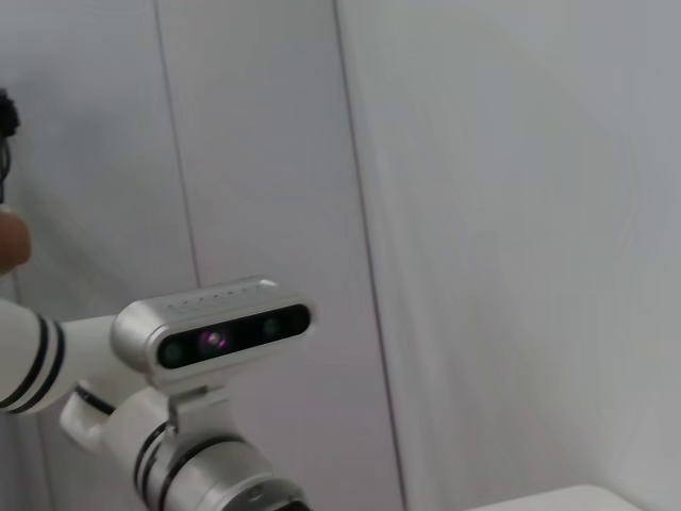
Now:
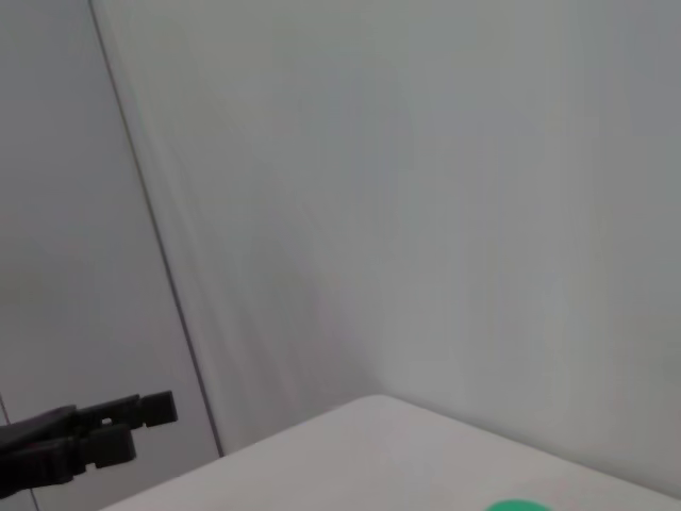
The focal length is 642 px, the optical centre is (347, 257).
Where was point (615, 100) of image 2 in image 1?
out of view
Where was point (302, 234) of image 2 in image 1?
[529, 297]
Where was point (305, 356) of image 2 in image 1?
[512, 421]
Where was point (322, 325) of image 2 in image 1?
[538, 395]
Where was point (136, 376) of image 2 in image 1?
[336, 399]
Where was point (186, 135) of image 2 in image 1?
[418, 178]
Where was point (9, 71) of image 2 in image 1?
[267, 105]
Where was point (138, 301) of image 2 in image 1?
[348, 328]
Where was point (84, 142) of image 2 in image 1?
[322, 173]
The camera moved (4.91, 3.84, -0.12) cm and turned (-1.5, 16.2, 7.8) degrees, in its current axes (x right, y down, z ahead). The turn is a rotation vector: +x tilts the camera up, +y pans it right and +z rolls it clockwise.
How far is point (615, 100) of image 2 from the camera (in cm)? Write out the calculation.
Match in image 1: out of view, so can't triangulate
Estimated depth ~ 40.7 cm
